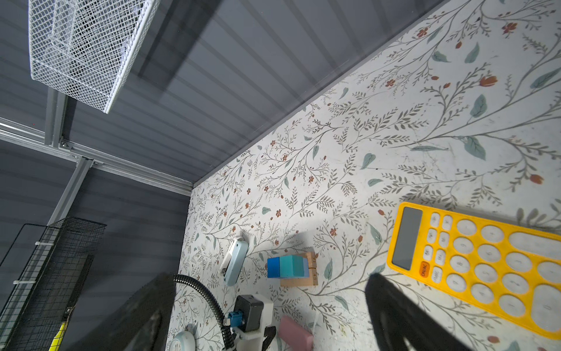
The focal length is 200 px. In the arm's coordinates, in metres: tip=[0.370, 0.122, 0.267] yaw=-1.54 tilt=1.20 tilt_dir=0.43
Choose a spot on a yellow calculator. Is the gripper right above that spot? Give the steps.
Yellow calculator: at (491, 262)
Going straight down, the gripper lands at: (409, 294)
Gap right in the image ≈ 0.087 m
Gap up in the image ≈ 0.025 m
Image right, in the arm's axes = (cos(yaw), sin(yaw)) = (cos(-1.54), sin(-1.54)) = (0.031, -1.000)
Image up, in the arm's axes = (-sin(yaw), cos(yaw)) = (1.000, 0.031)
Move = gap right * image right + gap up * image up = 0.087 * (0.031, -1.000) + 0.025 * (1.000, 0.031) = (0.028, -0.086) m
New position = tip + move = (0.370, 0.122) + (0.028, -0.086) = (0.398, 0.036) m
Distance to move = sqrt(0.028^2 + (-0.086)^2) = 0.090 m
Lined up (within 0.02 m)? 0.090 >= 0.02, so no
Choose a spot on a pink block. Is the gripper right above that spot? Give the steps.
Pink block: at (294, 335)
Going straight down, the gripper lands at: (409, 294)
Gap right in the image ≈ -0.182 m
Gap up in the image ≈ -0.049 m
Image right, in the arm's axes = (cos(yaw), sin(yaw)) = (cos(-1.54), sin(-1.54)) = (0.031, -1.000)
Image up, in the arm's axes = (-sin(yaw), cos(yaw)) = (1.000, 0.031)
Move = gap right * image right + gap up * image up = -0.182 * (0.031, -1.000) + (-0.049) * (1.000, 0.031) = (-0.055, 0.180) m
New position = tip + move = (0.370, 0.122) + (-0.055, 0.180) = (0.315, 0.302) m
Distance to move = sqrt((-0.055)^2 + 0.180^2) = 0.188 m
Lined up (within 0.02 m)? 0.188 >= 0.02, so no
